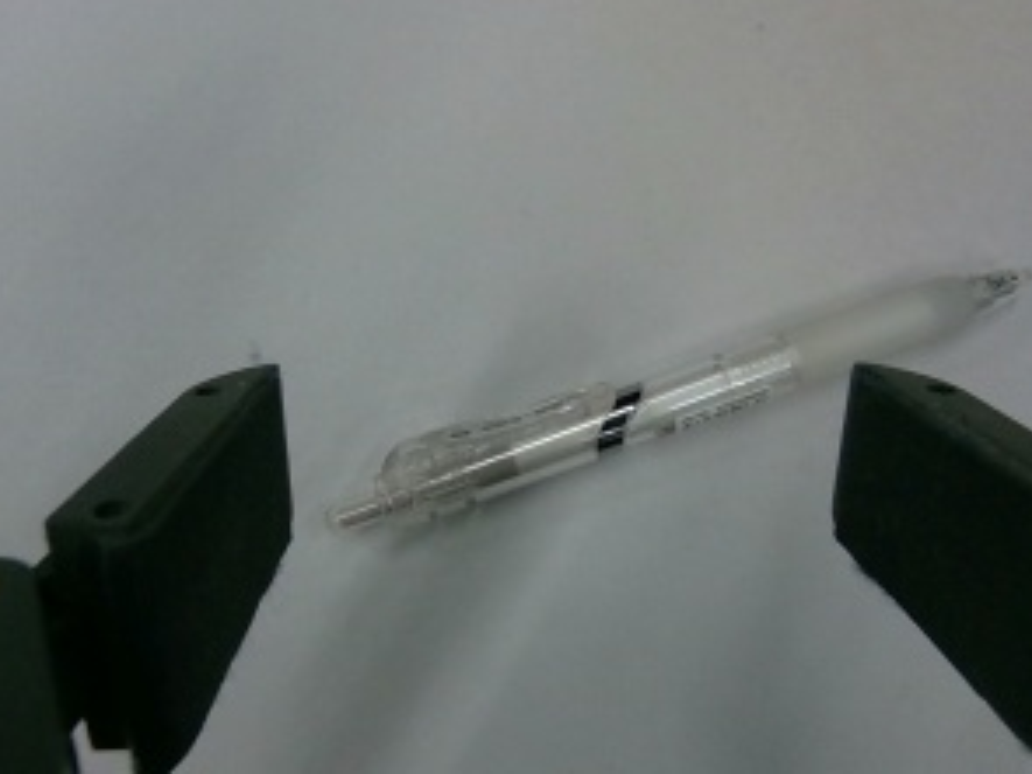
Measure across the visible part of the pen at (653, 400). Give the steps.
Real size ≈ 15.3 cm
Endpoints: (333, 507), (1030, 275)
Apparent size = √((1030 − 333)² + (507 − 275)²) = 735 px
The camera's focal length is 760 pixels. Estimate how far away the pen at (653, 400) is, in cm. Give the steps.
Depth = focal length × real size / apparent size = 760 × 15.3 / 735 = 15.8 cm
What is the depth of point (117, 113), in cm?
16.6
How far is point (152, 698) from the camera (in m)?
0.067
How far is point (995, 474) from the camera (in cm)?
7.3
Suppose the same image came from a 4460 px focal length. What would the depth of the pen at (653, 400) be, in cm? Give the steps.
Depth = focal length × real size / apparent size = 4460 × 15.3 / 735 = 92.8 cm
